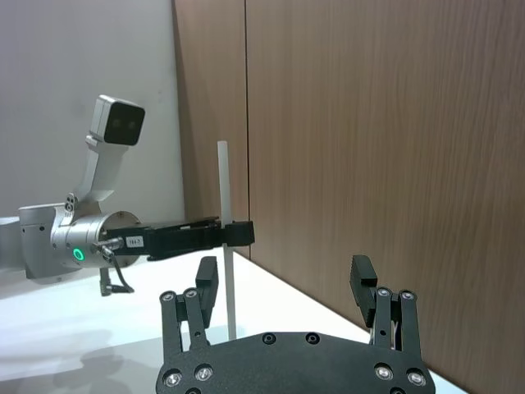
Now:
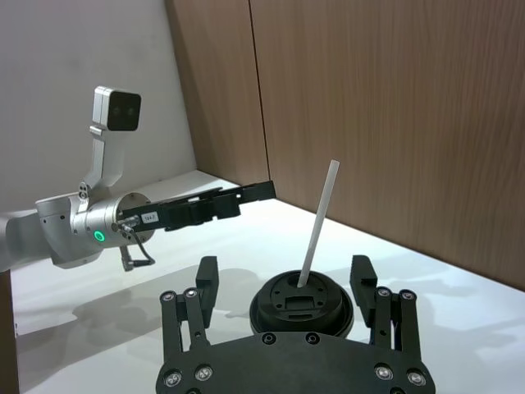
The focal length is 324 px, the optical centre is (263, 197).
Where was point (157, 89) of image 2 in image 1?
[156, 139]
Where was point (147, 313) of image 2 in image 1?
[82, 377]
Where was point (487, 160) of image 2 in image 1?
[454, 256]
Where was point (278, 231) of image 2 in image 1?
[246, 298]
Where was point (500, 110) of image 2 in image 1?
[466, 207]
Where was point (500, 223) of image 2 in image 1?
[468, 325]
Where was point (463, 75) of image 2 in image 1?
[432, 168]
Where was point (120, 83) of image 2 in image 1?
hidden
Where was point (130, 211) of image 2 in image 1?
moved
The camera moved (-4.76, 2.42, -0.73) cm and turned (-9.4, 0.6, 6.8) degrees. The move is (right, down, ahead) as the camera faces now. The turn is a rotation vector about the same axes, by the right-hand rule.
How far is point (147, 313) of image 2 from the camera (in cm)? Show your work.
Match in image 1: (82, 377)
Lens distortion: small
With the camera's turn undone = (82, 377) rotated by (9.4, -0.6, -6.8) degrees = (110, 332)
Shift in x = 110 − 147 = -37 px
Pixels from centre = 110 − 263 = -153 px
Depth = (focal length × move right − pixels from centre × move ahead) ÷ shift = (324 × (-4.76) − (-153) × (-0.73)) ÷ (-37) = (-1542.24 − 111.69) ÷ (-37) = -1653.93 ÷ (-37) = 44.7 cm
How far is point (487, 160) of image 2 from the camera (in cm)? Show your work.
Match in image 1: (454, 256)
Lens distortion: small
With the camera's turn undone = (454, 256) rotated by (9.4, -0.6, -6.8) degrees = (450, 180)
Shift in x = 450 − 487 = -37 px
Pixels from centre = 450 − 263 = 187 px
Depth = (focal length × move right − pixels from centre × move ahead) ÷ shift = (324 × (-4.76) − 187 × (-0.73)) ÷ (-37) = (-1542.24 − (-136.51)) ÷ (-37) = -1405.73 ÷ (-37) = 38.0 cm
